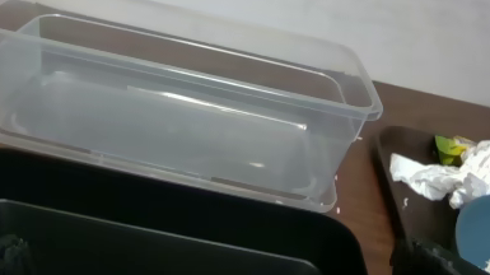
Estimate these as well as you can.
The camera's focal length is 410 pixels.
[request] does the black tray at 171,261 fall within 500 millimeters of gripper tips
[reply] yes
